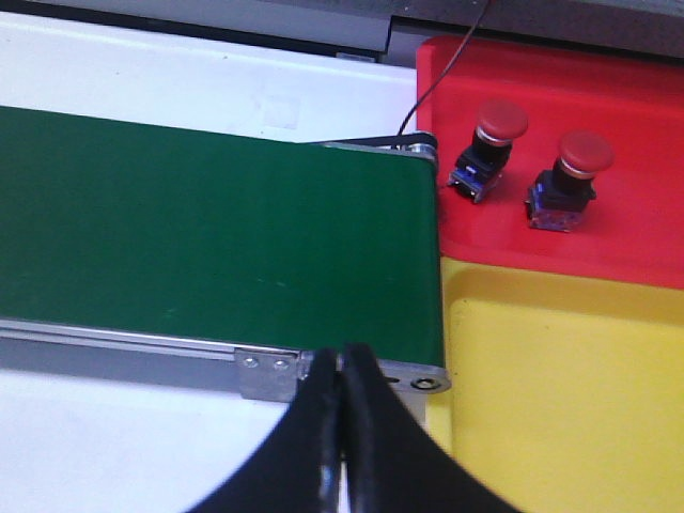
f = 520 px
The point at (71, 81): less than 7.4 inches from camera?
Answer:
no
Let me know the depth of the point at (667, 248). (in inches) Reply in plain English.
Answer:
From the lens, the point at (667, 248) is about 16.6 inches away.
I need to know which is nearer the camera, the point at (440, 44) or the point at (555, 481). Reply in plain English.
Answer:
Between the point at (440, 44) and the point at (555, 481), the one more in the foreground is the point at (555, 481).
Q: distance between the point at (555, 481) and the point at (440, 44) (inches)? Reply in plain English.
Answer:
The point at (555, 481) and the point at (440, 44) sit about 14.9 inches from each other.
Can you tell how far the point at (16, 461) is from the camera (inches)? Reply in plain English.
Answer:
Measured from the camera, the point at (16, 461) is 11.5 inches away.
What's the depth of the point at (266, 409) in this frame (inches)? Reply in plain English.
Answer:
In camera coordinates, the point at (266, 409) has a depth of 12.7 inches.
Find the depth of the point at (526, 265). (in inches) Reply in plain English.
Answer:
The point at (526, 265) is at a depth of 14.2 inches.
